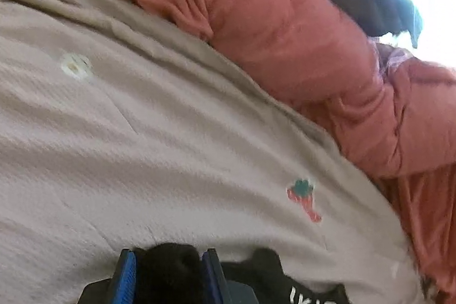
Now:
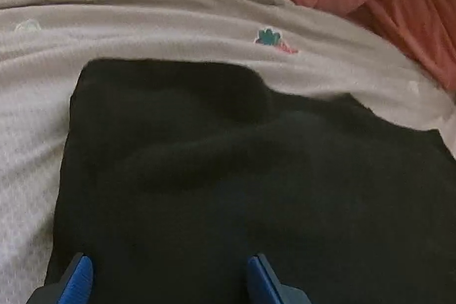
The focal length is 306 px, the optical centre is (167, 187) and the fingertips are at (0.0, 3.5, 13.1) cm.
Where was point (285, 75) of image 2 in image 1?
[302, 253]
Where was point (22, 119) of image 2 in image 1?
[44, 249]
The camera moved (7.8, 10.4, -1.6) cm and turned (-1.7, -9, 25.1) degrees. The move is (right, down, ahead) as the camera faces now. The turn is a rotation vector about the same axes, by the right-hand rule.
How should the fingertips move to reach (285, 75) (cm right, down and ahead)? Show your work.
Same point in image 1: (302, 253)
Lens distortion: too large to triangulate
Estimated depth: about 28.8 cm
Right of the camera: about 12.4 cm
Down from the camera: about -11.7 cm
From the fingertips = (right, down, depth) - fingertips = (12.4, -11.7, 28.8) - (0.0, 3.5, 13.1) = (12.4, -15.2, 15.7) cm
If I closed now, would that point be between the fingertips? no
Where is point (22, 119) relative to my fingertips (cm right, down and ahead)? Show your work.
Same point in image 1: (44, 249)
Lens distortion: too large to triangulate
Estimated depth: about 19.9 cm
Right of the camera: about -10.4 cm
Down from the camera: about -4.9 cm
From the fingertips = (right, down, depth) - fingertips = (-10.4, -4.9, 19.9) - (0.0, 3.5, 13.1) = (-10.4, -8.4, 6.8) cm
If I closed now, would that point be between the fingertips? no
